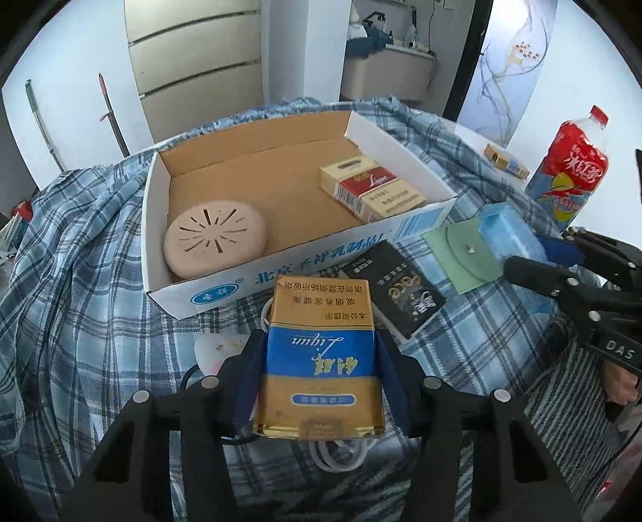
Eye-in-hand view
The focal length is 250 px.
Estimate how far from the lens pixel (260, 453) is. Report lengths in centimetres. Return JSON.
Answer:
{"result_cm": 10.9}
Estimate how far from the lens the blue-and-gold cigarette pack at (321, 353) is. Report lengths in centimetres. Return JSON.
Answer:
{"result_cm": 10.6}
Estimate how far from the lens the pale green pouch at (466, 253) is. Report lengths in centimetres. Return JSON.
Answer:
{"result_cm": 19.5}
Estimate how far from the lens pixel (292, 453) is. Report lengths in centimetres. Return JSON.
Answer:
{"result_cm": 11.2}
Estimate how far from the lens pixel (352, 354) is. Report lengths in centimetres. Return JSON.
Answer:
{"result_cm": 10.7}
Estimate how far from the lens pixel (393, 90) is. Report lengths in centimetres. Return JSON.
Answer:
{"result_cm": 124.8}
